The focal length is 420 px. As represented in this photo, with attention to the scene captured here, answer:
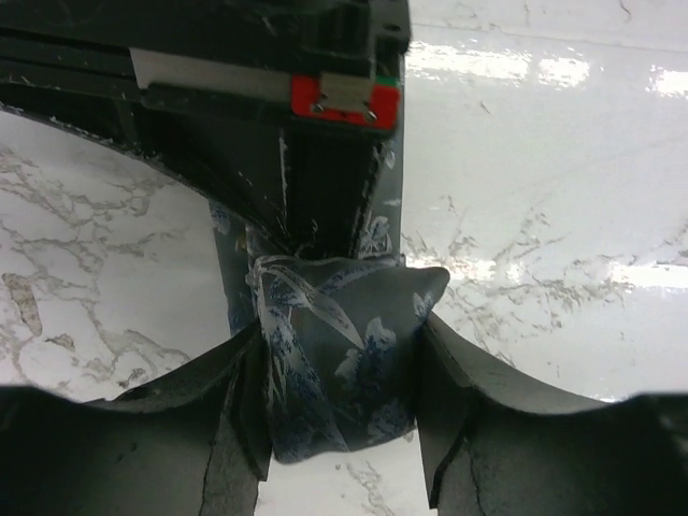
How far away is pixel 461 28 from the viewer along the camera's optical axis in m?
0.15

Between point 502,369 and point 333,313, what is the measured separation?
45 millimetres

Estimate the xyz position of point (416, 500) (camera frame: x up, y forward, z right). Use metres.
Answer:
(-0.116, 0.202, 0.032)

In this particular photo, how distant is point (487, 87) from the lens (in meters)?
0.16

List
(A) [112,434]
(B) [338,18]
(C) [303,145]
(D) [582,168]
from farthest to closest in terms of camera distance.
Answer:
(D) [582,168] → (C) [303,145] → (B) [338,18] → (A) [112,434]

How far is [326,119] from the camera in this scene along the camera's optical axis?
8.0 centimetres

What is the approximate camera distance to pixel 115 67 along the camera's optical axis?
0.269ft

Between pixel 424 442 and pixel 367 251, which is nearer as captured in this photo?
pixel 424 442

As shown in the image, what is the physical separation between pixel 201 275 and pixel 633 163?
7.07 inches

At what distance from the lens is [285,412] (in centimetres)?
11.7

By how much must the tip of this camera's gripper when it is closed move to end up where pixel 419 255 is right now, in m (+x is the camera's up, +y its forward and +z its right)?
(0.020, 0.023, 0.030)

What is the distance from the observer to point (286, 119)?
0.265 feet

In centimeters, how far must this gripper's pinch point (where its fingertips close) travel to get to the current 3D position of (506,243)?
7.5

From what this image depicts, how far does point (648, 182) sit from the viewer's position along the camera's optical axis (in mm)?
172

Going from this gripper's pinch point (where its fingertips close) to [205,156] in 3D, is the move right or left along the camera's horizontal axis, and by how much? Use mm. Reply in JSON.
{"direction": "left", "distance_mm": 39}

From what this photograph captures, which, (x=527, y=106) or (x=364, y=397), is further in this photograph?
(x=527, y=106)

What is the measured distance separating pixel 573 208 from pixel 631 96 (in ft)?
0.15

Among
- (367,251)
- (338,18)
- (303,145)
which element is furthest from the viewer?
(367,251)

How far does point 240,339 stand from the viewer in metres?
0.11

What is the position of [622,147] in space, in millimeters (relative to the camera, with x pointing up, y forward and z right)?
(45, 167, 109)

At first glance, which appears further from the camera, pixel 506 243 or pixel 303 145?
pixel 506 243

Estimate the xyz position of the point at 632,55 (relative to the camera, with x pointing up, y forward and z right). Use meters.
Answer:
(0.078, 0.159, 0.107)

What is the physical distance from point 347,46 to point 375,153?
0.03 meters

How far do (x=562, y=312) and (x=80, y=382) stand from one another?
0.682ft

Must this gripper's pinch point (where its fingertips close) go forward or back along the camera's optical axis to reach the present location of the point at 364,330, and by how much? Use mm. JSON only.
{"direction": "back", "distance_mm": 34}

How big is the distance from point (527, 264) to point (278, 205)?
0.11 m

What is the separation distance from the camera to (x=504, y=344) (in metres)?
0.18
